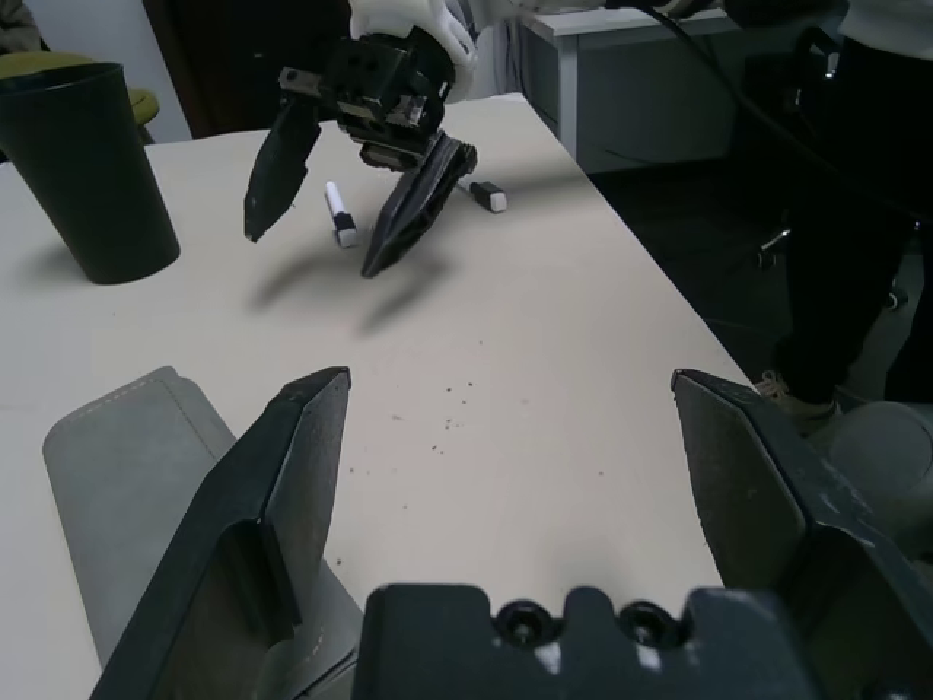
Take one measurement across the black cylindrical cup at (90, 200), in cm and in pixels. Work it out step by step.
True span ≈ 14.1 cm
Edge pixels: (48, 70), (117, 283)
Apparent span = √((117 - 48)² + (283 - 70)²) = 224 px
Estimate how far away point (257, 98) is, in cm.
236.3
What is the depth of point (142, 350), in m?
0.306
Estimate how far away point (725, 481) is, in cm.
9.8
